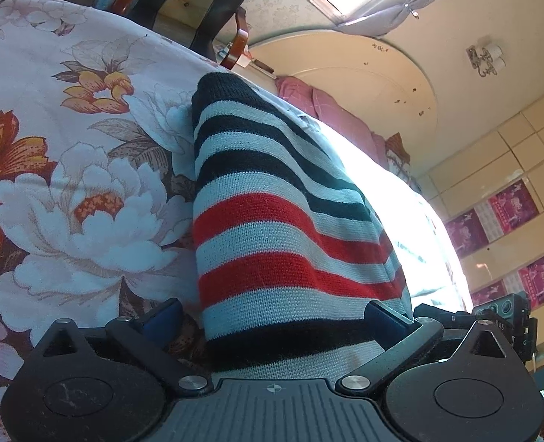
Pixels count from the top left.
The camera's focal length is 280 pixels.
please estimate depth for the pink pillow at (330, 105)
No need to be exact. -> 1.6 meters
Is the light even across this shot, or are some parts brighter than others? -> It's uneven, with a very bright patch on the sheet toward the right and softer light elsewhere.
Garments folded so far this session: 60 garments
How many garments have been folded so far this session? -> 60 garments have been folded so far this session.
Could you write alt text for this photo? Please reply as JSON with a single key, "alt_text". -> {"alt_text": "A striped knit item lying on a flower-patterned sheet, with two black gripper fingers in the foreground"}
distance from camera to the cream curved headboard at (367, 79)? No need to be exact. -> 1.6 meters
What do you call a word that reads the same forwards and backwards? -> A palindrome
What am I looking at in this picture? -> A robot gripper's view of a striped knit item spread on a floral bedsheet, with a cream curved headboard and a wall behind it.
